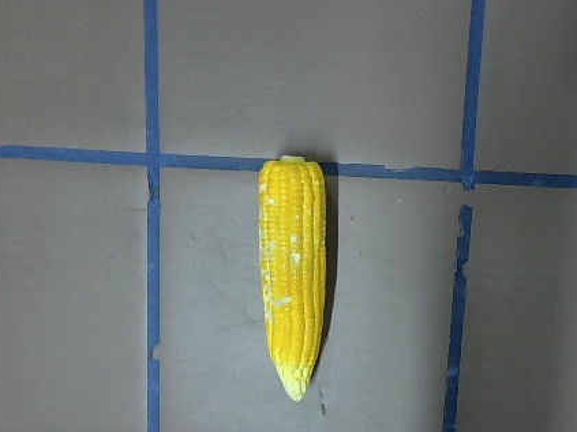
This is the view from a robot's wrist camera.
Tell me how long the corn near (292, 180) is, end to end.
About 7.5 inches
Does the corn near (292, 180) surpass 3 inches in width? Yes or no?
No
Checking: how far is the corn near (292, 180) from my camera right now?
About 17.7 inches
